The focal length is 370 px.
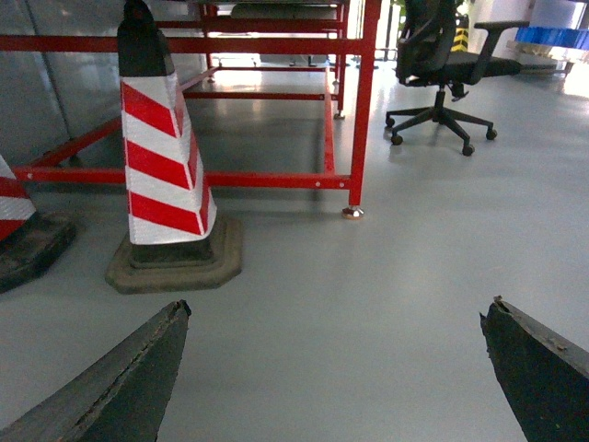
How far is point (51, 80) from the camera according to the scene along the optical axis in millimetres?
1624

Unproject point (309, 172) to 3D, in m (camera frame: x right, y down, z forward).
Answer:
(0.044, -0.260, 1.664)

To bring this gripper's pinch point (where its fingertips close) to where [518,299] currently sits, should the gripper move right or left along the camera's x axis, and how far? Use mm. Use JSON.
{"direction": "right", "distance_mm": 559}

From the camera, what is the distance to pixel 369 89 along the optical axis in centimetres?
108.4

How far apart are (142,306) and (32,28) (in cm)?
135.3

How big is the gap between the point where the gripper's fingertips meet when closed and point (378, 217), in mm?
1243

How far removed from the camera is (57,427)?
6.2 cm

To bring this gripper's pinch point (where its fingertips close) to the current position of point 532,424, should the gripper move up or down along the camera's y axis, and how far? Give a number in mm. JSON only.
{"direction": "down", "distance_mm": 20}

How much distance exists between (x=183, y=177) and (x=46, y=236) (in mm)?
504

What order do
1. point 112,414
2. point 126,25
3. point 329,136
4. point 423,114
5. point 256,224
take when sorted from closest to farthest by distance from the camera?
point 112,414 → point 126,25 → point 256,224 → point 329,136 → point 423,114

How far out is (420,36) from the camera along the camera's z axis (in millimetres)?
1765

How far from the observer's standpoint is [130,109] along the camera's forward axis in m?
0.85

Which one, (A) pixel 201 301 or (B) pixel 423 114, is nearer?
(A) pixel 201 301

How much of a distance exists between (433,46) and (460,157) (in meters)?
0.55

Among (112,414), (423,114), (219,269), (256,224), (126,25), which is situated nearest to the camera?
(112,414)

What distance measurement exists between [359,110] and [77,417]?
114.5 centimetres

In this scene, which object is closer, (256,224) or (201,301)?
(201,301)

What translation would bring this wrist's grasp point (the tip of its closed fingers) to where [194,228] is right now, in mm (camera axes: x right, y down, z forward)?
(-287, -27, 878)

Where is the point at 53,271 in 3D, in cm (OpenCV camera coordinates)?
(-69.8, 11.5, 104.7)

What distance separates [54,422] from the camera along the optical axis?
0.06 meters

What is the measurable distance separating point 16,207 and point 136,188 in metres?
0.41

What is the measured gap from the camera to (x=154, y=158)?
89.7 cm

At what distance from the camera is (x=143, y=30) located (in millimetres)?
800

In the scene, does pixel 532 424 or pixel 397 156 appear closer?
pixel 532 424

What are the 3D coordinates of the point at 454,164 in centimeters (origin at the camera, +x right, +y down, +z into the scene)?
(74.1, -31.8, 177.0)

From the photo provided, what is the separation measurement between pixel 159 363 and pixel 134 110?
895 millimetres

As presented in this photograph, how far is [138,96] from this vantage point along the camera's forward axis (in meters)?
0.84
